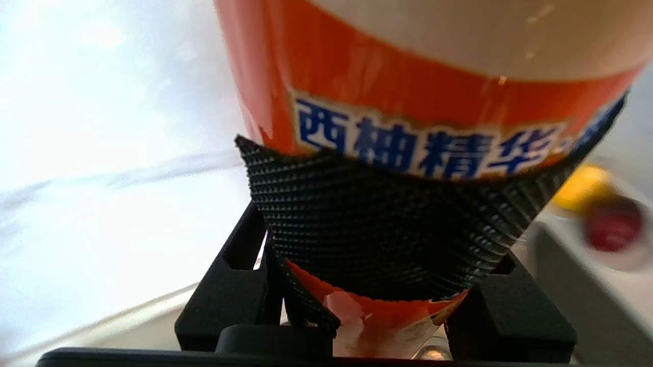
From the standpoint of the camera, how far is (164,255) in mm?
504

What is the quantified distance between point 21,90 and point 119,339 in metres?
0.48

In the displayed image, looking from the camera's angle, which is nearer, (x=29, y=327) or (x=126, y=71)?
(x=126, y=71)

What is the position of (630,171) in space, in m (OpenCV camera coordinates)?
(0.491, -0.026, 0.531)

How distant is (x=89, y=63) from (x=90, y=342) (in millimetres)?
515

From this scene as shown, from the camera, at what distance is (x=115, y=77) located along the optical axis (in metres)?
0.31

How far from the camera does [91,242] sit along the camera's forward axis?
1.436 feet

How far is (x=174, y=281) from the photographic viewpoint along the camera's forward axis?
0.56 meters

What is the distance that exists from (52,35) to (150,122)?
10.4cm

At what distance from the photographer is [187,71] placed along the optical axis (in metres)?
0.33

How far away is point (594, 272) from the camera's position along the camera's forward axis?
519 millimetres

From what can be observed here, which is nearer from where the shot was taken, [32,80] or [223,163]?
[32,80]

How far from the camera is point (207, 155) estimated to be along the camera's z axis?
15.82 inches

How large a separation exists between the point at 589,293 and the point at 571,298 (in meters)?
0.05

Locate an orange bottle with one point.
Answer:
[388,91]

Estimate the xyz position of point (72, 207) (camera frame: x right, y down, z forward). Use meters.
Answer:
(-0.302, 0.024, 0.392)

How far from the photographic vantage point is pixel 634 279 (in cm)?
49.3

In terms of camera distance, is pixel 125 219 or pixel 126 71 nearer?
pixel 126 71
